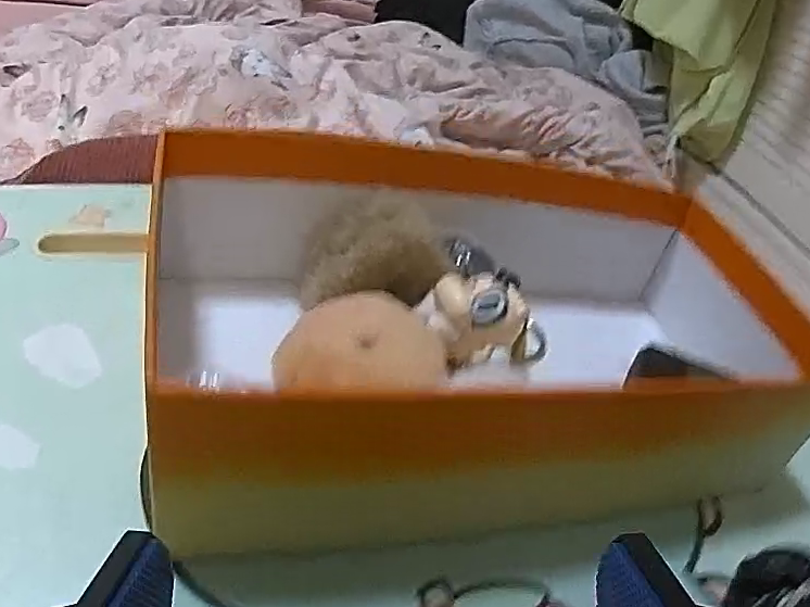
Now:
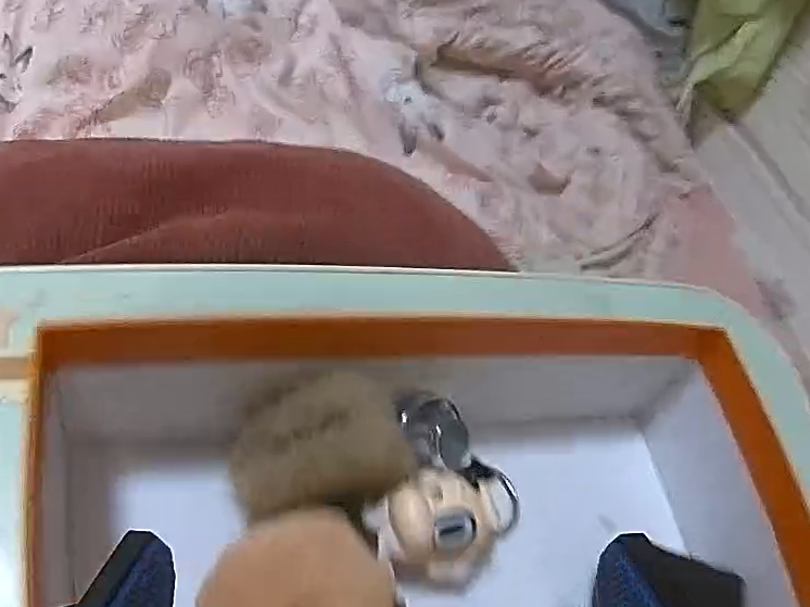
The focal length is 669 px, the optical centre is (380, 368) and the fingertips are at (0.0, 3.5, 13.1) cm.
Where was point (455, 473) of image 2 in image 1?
[489, 274]
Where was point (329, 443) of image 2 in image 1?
[383, 228]
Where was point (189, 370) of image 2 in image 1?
[272, 188]
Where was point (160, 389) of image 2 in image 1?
[246, 216]
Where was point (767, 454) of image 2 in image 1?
[754, 278]
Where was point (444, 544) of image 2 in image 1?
[482, 317]
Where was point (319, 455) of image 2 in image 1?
[375, 240]
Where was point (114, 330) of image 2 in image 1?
[217, 138]
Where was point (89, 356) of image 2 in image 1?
[195, 165]
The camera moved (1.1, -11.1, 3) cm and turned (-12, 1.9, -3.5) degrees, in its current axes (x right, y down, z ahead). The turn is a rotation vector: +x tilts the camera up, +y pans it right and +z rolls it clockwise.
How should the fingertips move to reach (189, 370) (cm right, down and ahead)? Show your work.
In image 1: (272, 188)
Lens distortion: small
Corrected for the turn = (272, 188) rotated by (12, -1.9, 3.5) degrees = (256, 17)
Disparity in y = 17 − 370 = -353 px
Pixels from centre = 17 − 368 = -351 px
Depth = (focal length × move down − pixels from centre × move ahead) / disparity = (669 × (-11.1) − (-351) × 3) / (-353) = (-7425.9 − (-1053)) / (-353) = -6372.9 / (-353) = 18.1 cm
Right of the camera = (x − centre x) × depth / focal length = (189 − 380) × 18.1 / 669 = -5.2 cm
Down from the camera = (y − centre y) × depth / focal length = (370 − 368) × 18.1 / 669 = 0.1 cm
Offset = (right, down, depth) − fingertips = (-5.2, 0.1, 18.1) − (0.0, 3.5, 13.1) = (-5.2, -3.4, 5.0) cm
Between the fingers? no
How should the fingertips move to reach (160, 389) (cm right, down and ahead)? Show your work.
In image 1: (246, 216)
Lens distortion: small
Corrected for the turn = (246, 216) rotated by (12, -1.9, 3.5) degrees = (226, 48)
Disparity in y = 48 − 389 = -341 px
Pixels from centre = 48 − 368 = -320 px
Depth = (focal length × move down − pixels from centre × move ahead) / disparity = (669 × (-11.1) − (-320) × 3) / (-341) = (-7425.9 − (-960)) / (-341) = -6465.9 / (-341) = 19.0 cm
Right of the camera ≈ -6.5 cm
Down from the camera ≈ 0.6 cm
Offset = (right, down, depth) − fingertips = (-6.5, 0.6, 19.0) − (0.0, 3.5, 13.1) = (-6.5, -2.9, 5.9) cm
Between the fingers? no
